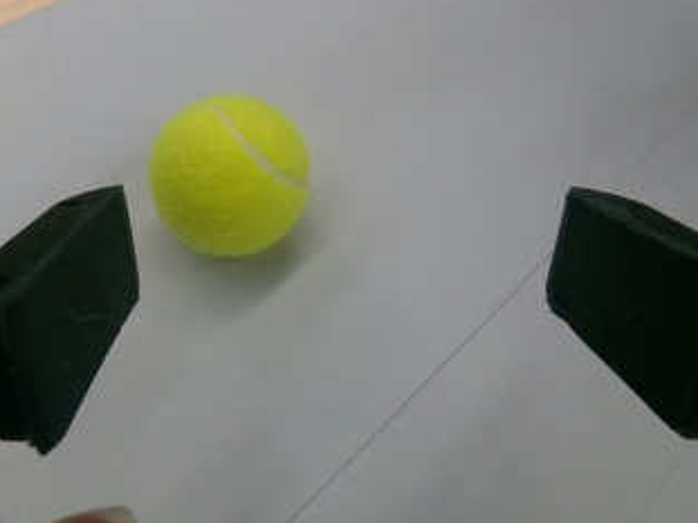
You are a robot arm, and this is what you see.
Where along the depth axis is the ball, counting from the camera in mm? Reply in plain English.

Approximately 172 mm.

Do you know how wide the ball is in mm? Reply in plain English.

About 61 mm.

